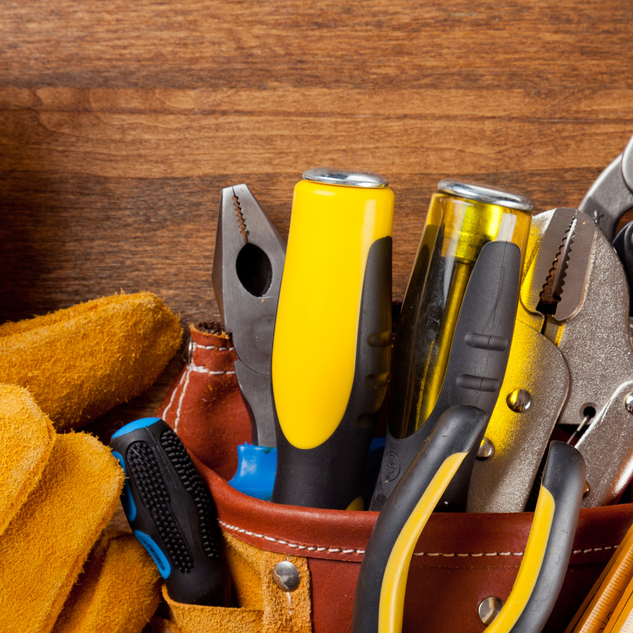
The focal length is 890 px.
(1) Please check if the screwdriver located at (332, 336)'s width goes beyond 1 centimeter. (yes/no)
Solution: Yes.
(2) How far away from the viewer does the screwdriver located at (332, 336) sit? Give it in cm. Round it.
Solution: 21 centimeters.
